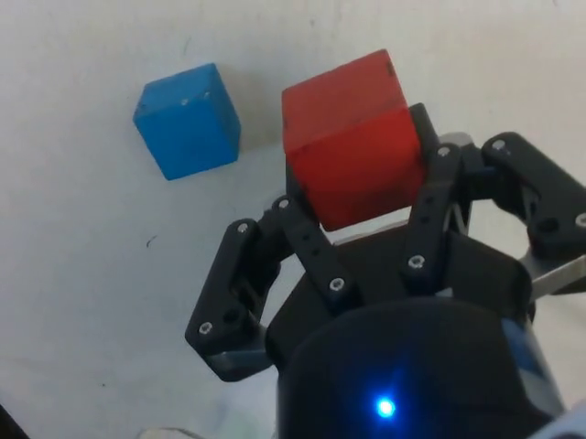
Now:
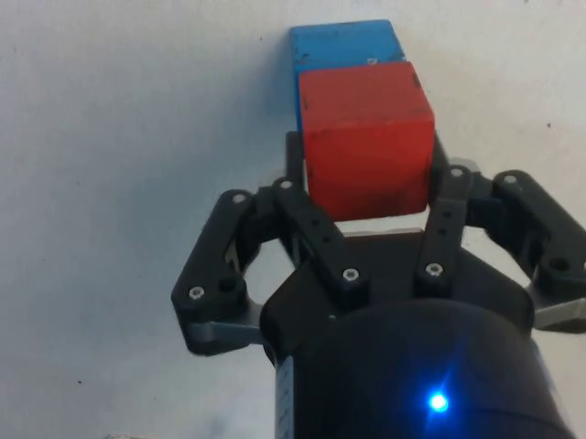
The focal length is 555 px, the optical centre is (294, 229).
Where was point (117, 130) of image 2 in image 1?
[55, 184]
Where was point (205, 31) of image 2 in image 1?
[87, 101]
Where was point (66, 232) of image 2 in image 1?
[48, 267]
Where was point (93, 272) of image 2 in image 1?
[79, 294]
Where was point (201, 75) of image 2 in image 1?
[97, 132]
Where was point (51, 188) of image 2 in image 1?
[26, 236]
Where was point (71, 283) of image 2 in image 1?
[67, 306]
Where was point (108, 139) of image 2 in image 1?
[51, 192]
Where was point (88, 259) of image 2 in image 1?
[72, 285]
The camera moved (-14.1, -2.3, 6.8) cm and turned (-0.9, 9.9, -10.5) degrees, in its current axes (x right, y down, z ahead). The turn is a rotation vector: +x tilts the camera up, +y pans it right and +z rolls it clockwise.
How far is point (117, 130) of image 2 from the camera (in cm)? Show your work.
Same point in image 1: (55, 184)
Lens distortion: small
Corrected for the turn = (55, 184) rotated by (0.9, -9.9, 10.5) degrees = (-54, 114)
Parallax in x = -54 - 117 = -171 px
Pixels from centre = -54 - 294 = -348 px
Depth = (focal length · move right - pixels from centre · move ahead) / parallax = (555 · (-14.1) - (-348) · 6.8) / (-171) = (-7825.5 - (-2366.4)) / (-171) = -5459.1 / (-171) = 31.9 cm
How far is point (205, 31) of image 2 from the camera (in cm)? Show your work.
Same point in image 1: (87, 101)
Lens distortion: small
Corrected for the turn = (87, 101) rotated by (0.9, -9.9, 10.5) degrees = (-1, 33)
Parallax in x = -1 - 205 = -206 px
Pixels from centre = -1 - 294 = -295 px
Depth = (focal length · move right - pixels from centre · move ahead) / parallax = (555 · (-14.1) - (-295) · 6.8) / (-206) = (-7825.5 - (-2006)) / (-206) = -5819.5 / (-206) = 28.2 cm
